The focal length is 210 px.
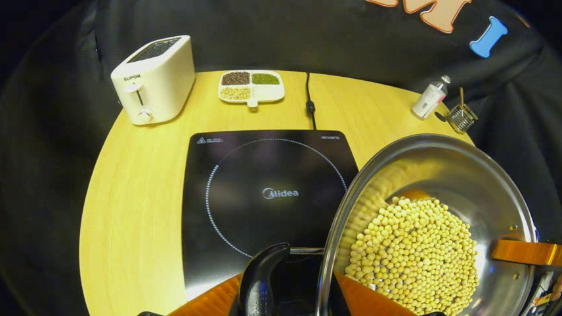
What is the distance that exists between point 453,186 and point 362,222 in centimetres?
12.7

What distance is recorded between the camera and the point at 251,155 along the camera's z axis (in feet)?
1.007

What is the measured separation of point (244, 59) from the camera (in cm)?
50.8

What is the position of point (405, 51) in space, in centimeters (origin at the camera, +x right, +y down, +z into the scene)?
(35.4, -38.2, 46.8)

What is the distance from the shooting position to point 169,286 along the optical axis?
0.206 metres

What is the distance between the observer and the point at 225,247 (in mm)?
218

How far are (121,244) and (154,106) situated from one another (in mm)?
276

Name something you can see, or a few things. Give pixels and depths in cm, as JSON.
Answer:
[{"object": "shiny round metal pot", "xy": [455, 190], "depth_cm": 17.8}, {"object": "yellow wooden desk", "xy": [133, 210], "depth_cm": 26.7}, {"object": "flat black induction cooktop", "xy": [258, 184], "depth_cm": 27.8}]

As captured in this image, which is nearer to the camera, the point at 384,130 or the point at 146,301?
the point at 146,301

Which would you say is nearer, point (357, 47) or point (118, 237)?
point (118, 237)

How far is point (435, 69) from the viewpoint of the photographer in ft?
1.677

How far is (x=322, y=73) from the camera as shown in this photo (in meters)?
0.573

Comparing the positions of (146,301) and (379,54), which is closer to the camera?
(146,301)

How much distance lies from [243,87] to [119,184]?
1.169 feet

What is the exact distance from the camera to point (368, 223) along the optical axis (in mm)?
181

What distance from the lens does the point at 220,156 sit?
298mm

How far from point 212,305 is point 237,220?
0.535 ft

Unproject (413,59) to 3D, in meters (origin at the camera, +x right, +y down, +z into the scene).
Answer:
(0.396, -0.373, 0.491)
